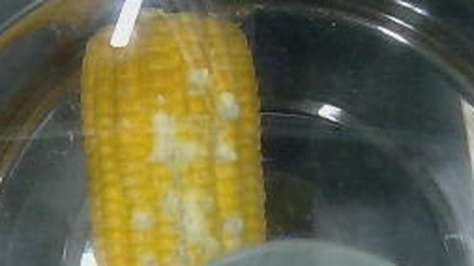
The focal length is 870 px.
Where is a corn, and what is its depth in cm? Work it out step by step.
Position in the image: (169, 102)
Opposite edges: (90, 194), (260, 181)
Apparent size = sqrt((260 - 90)^2 + (194 - 181)^2) = 170 px
Real size ≈ 4.6 cm
Depth = focal length * real size / apparent size = 870 * 4.6 / 170 = 23.5 cm
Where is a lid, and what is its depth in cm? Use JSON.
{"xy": [216, 36], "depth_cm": 22.8}
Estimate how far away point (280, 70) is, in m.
0.260
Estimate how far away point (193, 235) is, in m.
0.228
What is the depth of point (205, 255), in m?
0.228
